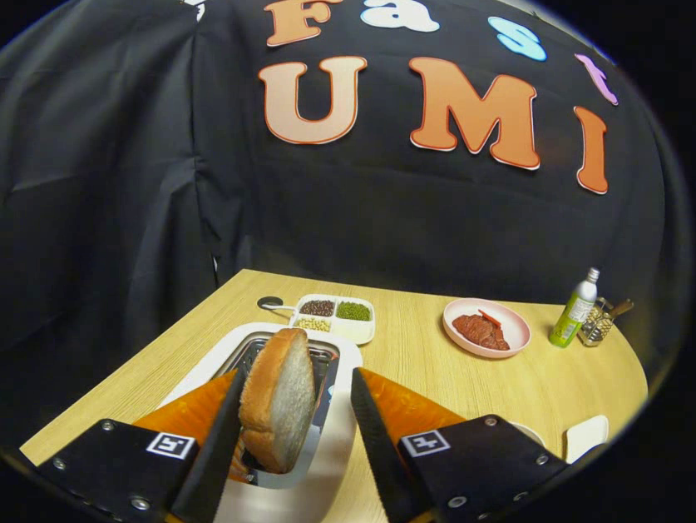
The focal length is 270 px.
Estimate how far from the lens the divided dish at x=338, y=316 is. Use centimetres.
Its depth is about 52.1 centimetres.
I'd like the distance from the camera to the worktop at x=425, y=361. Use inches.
Approximately 17.0 inches.
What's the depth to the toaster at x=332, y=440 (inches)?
4.8 inches or so.
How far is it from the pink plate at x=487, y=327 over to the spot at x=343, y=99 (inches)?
Around 28.5 inches.
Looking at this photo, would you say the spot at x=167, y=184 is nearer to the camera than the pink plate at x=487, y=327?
Nope.
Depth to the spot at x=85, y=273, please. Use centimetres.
It's about 45.7 centimetres away.
